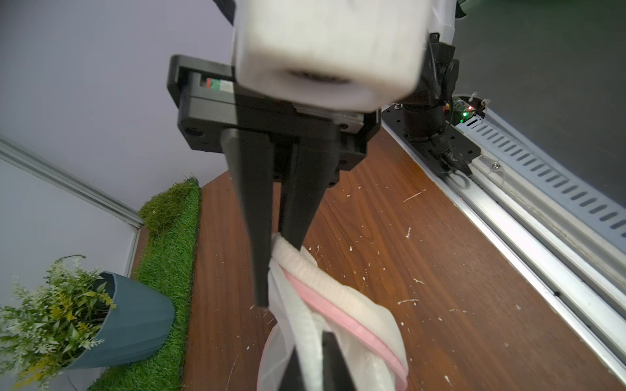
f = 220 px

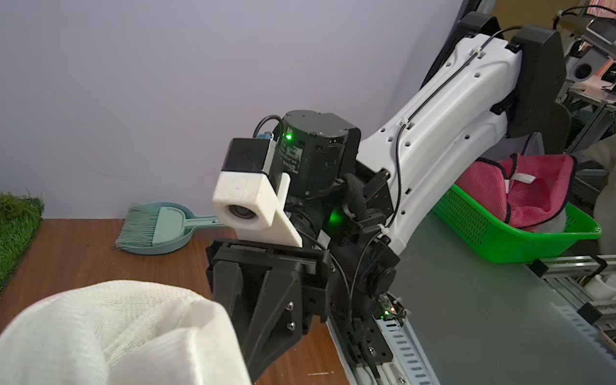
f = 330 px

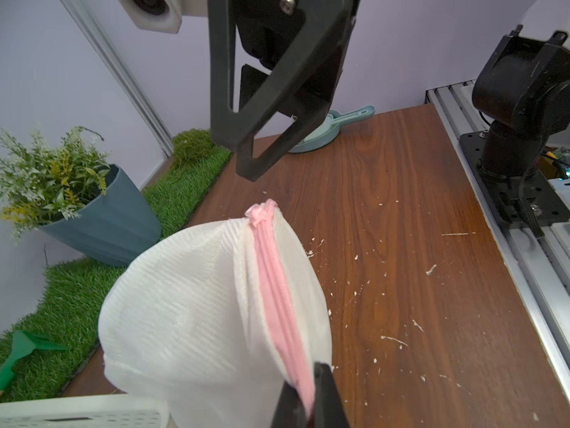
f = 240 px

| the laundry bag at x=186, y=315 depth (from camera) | 123 millimetres |
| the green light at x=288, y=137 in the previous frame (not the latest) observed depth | 284 millimetres |
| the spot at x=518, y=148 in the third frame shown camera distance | 272 millimetres |
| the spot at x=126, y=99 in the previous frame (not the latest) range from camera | 532 millimetres |
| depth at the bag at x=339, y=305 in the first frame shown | 97 millimetres |
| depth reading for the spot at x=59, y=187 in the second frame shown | 548 millimetres |
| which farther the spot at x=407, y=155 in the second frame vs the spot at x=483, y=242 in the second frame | The spot at x=483, y=242 in the second frame |
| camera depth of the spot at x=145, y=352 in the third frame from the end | 372 millimetres |
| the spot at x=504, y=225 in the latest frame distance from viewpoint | 272 millimetres |
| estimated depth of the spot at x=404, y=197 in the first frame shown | 365 millimetres |
